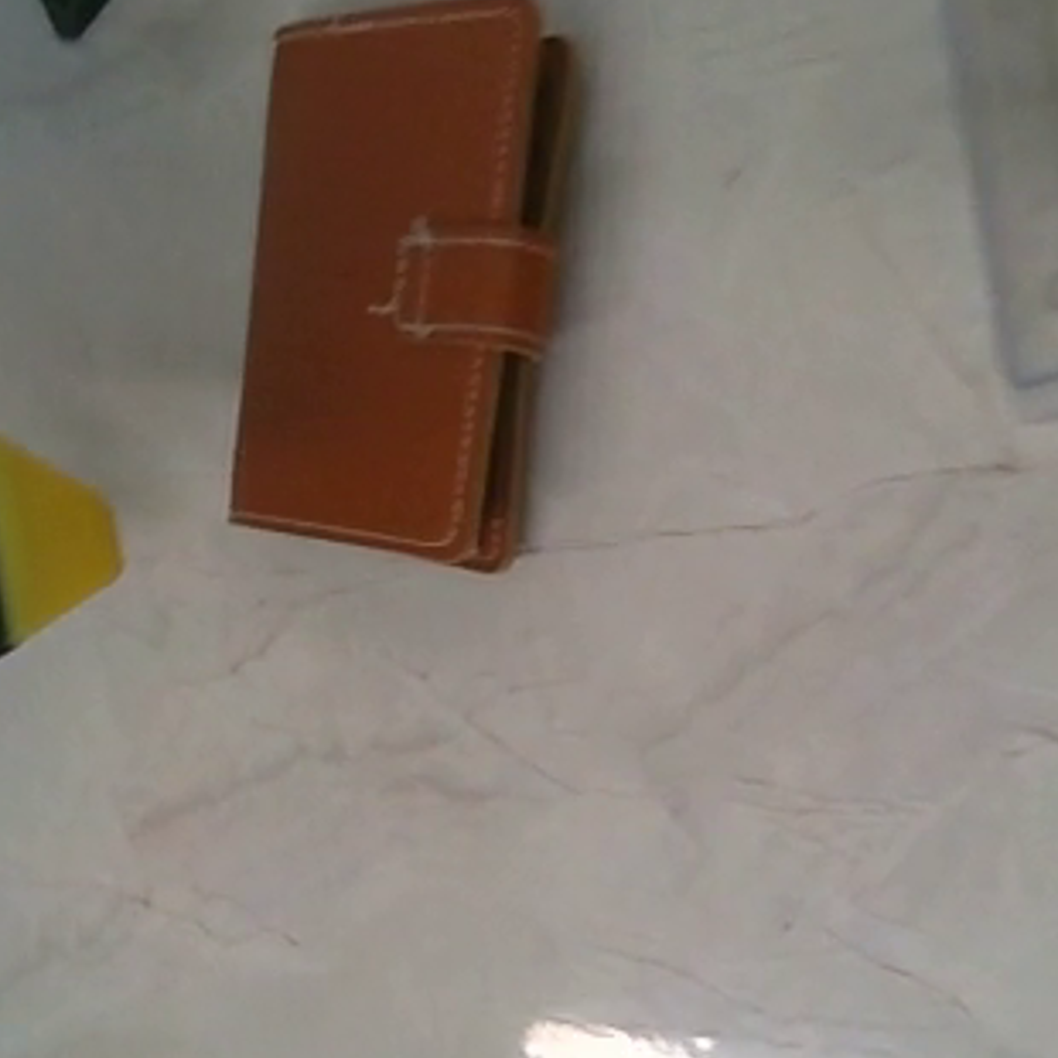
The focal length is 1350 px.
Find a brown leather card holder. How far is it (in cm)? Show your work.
Pixel: (418, 117)
Edges: (378, 545), (432, 5)
Apparent size = √((432 − 378)² + (545 − 5)²) = 543 px
Real size ≈ 10.2 cm
Depth = focal length × real size ÷ apparent size = 1350 × 10.2 ÷ 543 = 25.4 cm
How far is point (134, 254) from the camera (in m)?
0.330
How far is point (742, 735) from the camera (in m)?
0.258
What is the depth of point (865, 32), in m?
0.234
